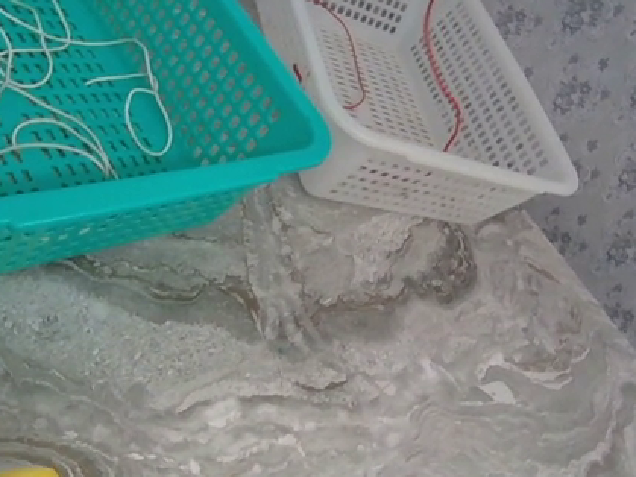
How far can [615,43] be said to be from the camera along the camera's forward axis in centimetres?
62.8

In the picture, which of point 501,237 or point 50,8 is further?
point 501,237

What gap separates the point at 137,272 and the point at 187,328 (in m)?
0.048

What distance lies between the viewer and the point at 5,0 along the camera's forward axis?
0.459 meters

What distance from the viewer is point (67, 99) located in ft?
1.414

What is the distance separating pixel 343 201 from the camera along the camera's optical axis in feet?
1.640

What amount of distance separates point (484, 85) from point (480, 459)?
0.384 meters

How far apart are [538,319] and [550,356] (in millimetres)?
38

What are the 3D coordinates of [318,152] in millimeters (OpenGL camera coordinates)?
(0, 51, -363)

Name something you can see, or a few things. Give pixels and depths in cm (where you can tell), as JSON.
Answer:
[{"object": "marble table", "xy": [390, 416], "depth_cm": 39.9}, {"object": "thinner red cable", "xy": [357, 66]}, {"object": "teal basket", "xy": [163, 196], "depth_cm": 28.4}]

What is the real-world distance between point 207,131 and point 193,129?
0.015 m

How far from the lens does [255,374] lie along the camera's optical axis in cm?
37.1

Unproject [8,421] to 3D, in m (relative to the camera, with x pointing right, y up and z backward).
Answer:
(-0.150, -0.089, -0.291)

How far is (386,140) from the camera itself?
405mm

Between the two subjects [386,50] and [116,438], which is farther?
[386,50]

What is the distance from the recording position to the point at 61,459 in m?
0.290

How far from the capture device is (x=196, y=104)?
0.438 m

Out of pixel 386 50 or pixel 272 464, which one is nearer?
pixel 272 464
